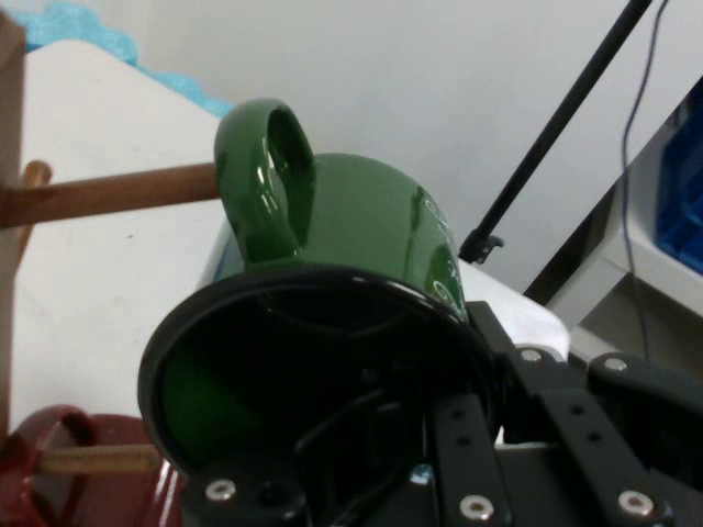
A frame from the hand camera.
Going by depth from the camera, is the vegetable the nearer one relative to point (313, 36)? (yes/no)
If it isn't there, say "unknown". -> unknown
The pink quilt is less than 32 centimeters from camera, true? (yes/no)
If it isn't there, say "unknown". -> unknown
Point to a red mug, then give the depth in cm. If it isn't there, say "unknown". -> (76, 490), 25.7 centimeters
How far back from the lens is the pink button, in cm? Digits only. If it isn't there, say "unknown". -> unknown
